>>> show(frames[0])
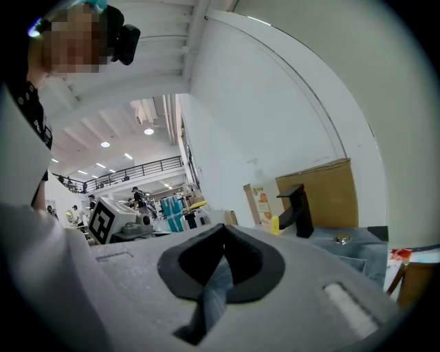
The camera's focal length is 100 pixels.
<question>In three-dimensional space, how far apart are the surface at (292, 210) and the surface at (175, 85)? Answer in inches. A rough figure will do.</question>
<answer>76 inches</answer>
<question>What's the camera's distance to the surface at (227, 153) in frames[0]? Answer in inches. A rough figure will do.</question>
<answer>35 inches</answer>
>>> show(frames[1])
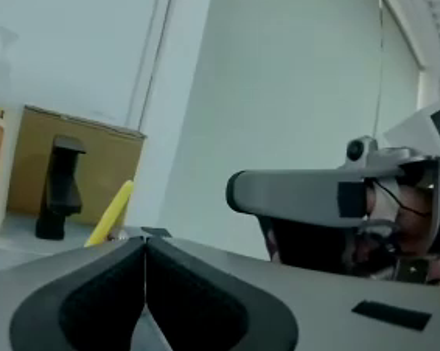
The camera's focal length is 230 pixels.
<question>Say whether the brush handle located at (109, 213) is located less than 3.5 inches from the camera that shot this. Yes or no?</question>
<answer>no</answer>
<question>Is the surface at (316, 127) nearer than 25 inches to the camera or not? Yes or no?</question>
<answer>no</answer>
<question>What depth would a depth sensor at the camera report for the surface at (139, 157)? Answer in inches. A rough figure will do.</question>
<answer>18 inches</answer>
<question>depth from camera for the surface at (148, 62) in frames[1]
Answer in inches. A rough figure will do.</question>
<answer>18 inches</answer>
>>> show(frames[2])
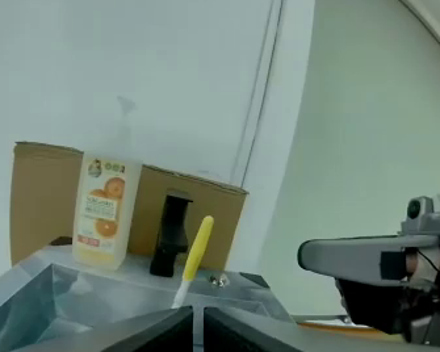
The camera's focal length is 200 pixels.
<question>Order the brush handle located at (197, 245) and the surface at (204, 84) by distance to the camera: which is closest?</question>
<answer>the brush handle located at (197, 245)</answer>
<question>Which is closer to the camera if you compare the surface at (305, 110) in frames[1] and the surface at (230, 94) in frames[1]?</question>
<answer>the surface at (230, 94) in frames[1]</answer>
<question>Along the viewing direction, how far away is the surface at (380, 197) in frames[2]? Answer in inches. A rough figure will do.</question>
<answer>33 inches</answer>
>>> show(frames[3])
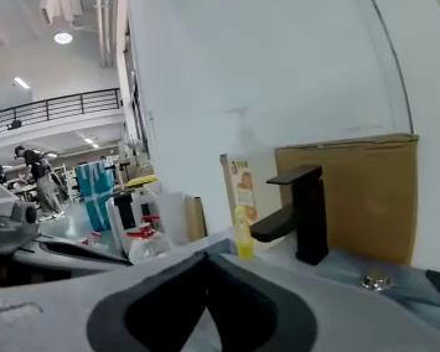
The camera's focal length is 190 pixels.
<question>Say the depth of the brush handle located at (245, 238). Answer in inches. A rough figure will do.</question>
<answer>8 inches</answer>
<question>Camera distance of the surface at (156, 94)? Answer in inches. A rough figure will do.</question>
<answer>59 inches</answer>
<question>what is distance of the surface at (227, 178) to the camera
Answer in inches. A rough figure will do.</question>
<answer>29 inches</answer>
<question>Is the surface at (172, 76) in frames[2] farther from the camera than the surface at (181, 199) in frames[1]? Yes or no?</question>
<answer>no</answer>
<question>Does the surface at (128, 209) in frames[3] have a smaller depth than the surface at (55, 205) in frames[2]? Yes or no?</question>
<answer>no</answer>
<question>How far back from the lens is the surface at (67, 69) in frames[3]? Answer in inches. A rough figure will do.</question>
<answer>152 inches</answer>
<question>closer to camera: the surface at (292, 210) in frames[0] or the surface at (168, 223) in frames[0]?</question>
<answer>the surface at (292, 210) in frames[0]</answer>
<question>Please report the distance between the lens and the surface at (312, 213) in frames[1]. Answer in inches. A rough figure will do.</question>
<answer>6 inches</answer>
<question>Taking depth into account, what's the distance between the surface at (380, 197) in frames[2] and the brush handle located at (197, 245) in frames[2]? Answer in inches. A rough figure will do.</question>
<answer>40 inches</answer>
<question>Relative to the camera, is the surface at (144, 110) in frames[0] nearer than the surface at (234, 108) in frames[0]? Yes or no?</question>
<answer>no</answer>
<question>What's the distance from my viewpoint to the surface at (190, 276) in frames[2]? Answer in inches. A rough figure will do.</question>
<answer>8 inches</answer>
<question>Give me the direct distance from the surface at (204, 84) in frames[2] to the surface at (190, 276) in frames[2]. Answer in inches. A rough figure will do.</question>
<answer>18 inches</answer>
